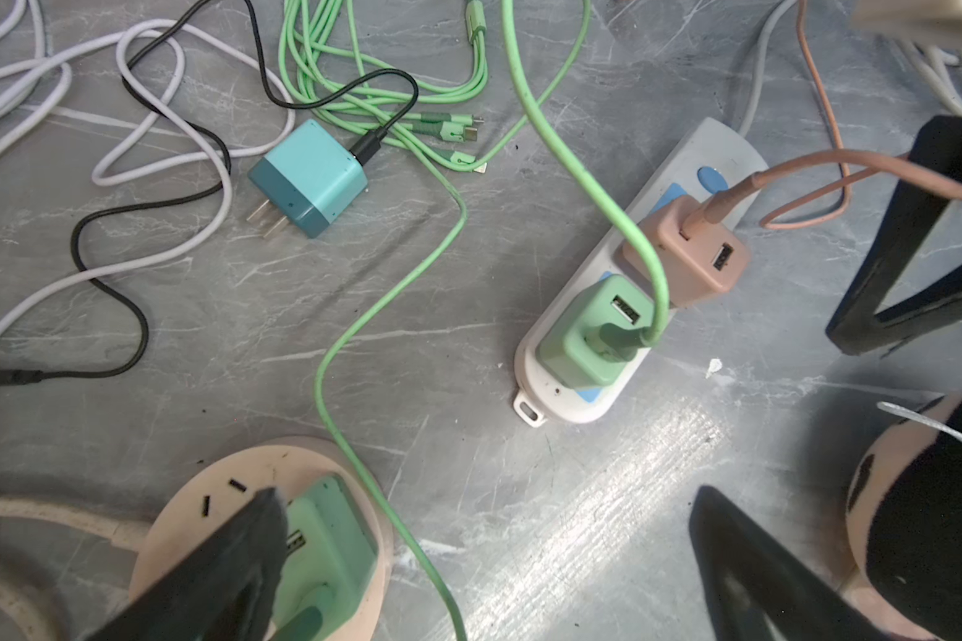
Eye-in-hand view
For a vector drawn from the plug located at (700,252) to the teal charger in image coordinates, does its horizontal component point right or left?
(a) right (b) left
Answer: (b)
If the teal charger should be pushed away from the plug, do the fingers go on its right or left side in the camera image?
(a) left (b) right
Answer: (b)
